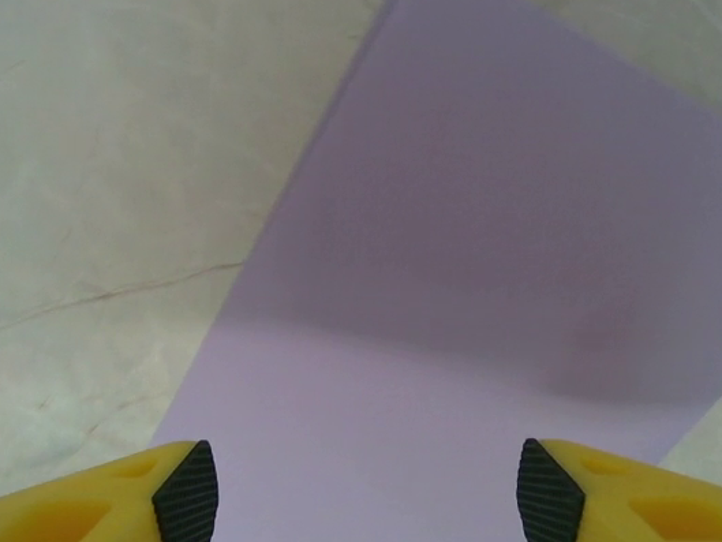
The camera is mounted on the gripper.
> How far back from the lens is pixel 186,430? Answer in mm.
That's 135mm.
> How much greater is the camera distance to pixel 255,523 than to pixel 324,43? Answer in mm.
Roughly 34mm.
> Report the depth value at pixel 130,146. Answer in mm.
118mm from the camera.
